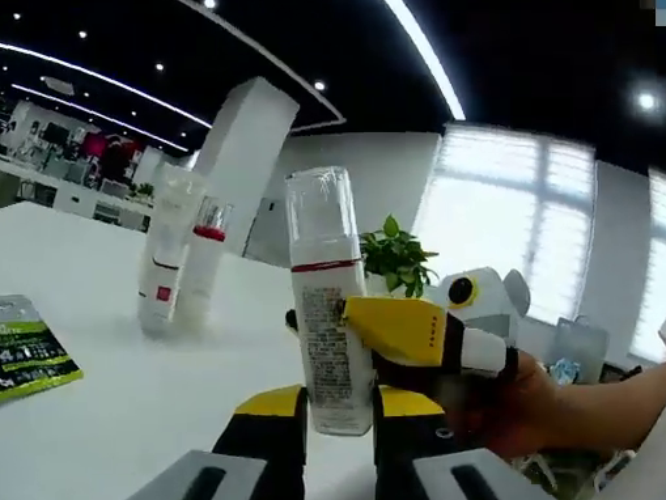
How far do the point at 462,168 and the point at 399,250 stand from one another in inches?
73.53

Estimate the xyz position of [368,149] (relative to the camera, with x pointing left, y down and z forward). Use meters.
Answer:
(-0.414, -1.181, 3.099)

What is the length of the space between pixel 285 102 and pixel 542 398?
335.6 cm

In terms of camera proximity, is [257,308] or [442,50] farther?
[442,50]

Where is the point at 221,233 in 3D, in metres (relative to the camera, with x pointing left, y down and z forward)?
(0.133, -0.020, 0.313)

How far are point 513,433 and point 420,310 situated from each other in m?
0.15

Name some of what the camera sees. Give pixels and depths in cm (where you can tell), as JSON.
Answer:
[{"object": "potted plant", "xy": [397, 255], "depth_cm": 103.7}, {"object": "green packet", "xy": [11, 346]}]

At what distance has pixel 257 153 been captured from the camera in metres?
2.78

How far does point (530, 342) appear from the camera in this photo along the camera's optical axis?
168.1 centimetres

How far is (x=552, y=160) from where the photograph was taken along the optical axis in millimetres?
1859

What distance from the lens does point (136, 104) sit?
3.86 meters

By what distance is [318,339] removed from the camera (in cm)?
10.9

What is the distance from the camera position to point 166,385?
176 mm

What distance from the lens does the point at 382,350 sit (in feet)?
0.34

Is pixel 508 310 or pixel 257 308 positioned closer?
pixel 508 310

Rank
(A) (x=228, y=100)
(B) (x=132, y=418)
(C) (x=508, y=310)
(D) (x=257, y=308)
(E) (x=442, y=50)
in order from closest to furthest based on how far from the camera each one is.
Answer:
(B) (x=132, y=418)
(C) (x=508, y=310)
(D) (x=257, y=308)
(E) (x=442, y=50)
(A) (x=228, y=100)

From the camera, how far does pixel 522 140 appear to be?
2067mm

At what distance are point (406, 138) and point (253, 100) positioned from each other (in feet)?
5.68
